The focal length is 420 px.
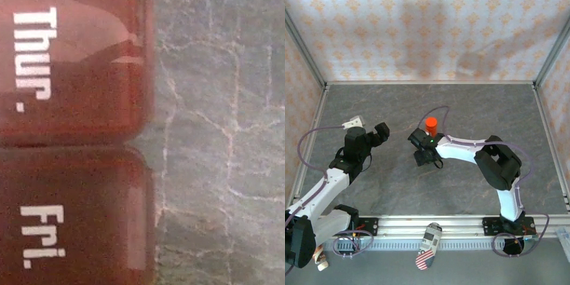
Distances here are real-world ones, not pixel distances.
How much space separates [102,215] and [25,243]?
14 mm

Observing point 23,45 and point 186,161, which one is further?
point 186,161

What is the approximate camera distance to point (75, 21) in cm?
7.0

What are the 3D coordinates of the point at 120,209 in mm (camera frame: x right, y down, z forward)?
(-4, 11, 71)

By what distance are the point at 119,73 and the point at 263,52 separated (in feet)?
0.14

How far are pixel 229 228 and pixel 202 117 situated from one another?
0.085 ft

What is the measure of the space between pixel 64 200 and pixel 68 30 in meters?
0.03

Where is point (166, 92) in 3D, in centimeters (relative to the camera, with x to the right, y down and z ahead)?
(0.5, -1.1, 9.5)

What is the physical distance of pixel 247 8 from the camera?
97mm

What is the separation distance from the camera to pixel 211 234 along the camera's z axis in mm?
98

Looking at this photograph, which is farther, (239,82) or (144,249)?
(239,82)

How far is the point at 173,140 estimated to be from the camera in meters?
0.10

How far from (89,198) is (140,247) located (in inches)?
0.48

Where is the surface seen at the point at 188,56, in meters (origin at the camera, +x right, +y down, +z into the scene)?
(0.010, -0.019, 0.096)

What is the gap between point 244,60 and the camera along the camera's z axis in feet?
0.32

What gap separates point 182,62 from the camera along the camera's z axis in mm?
95

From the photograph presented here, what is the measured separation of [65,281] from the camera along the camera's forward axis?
2.73 inches

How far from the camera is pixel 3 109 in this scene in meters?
0.07

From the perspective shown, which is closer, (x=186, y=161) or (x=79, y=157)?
(x=79, y=157)

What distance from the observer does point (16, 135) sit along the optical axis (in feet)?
0.23
